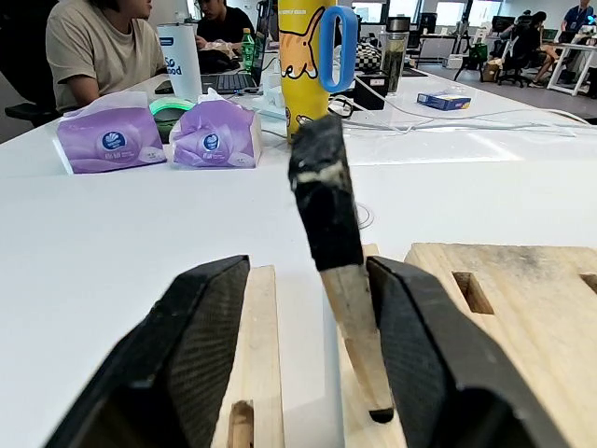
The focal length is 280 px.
Could you check which is nearer to the camera, the spot at pixel <229, 355> or the spot at pixel <423, 157>?
The spot at pixel <229, 355>.
Which is closer: the spot at pixel <334, 39>, the spot at pixel <88, 24>?
The spot at pixel <334, 39>.
For this image, is the spot at pixel <549, 357> less than 0.2 m away from the camera? Reply YES or NO.
YES.
